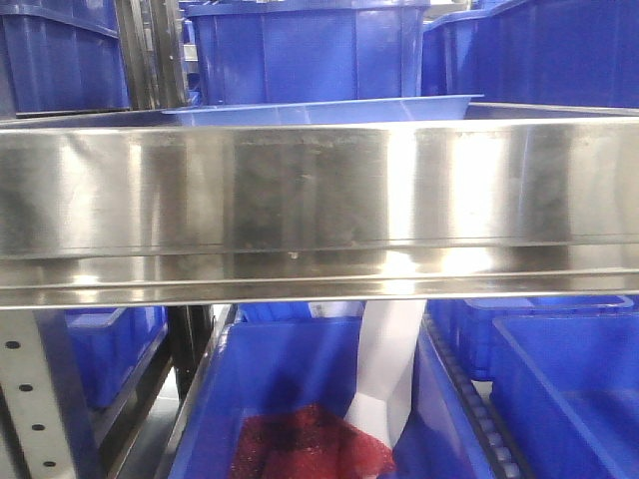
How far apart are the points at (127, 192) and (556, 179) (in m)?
0.230
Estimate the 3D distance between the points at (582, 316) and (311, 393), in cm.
52.6
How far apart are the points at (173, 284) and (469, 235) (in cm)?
18.0
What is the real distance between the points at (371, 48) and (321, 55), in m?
0.075
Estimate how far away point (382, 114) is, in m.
0.496
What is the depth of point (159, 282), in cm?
30.6
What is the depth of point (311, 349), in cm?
89.1
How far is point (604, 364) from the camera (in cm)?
92.7
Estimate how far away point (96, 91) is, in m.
0.917
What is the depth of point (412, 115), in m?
0.501
